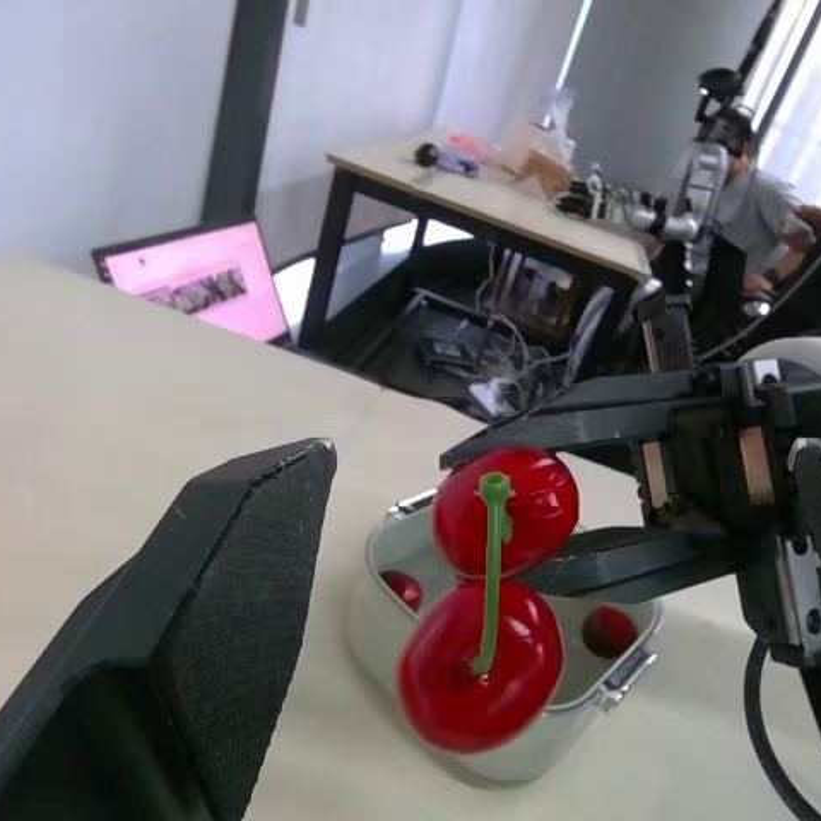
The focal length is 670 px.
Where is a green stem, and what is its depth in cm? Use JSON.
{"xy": [495, 488], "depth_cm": 11.9}
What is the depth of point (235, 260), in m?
0.966
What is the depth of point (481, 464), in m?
0.133
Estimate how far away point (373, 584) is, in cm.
33.1
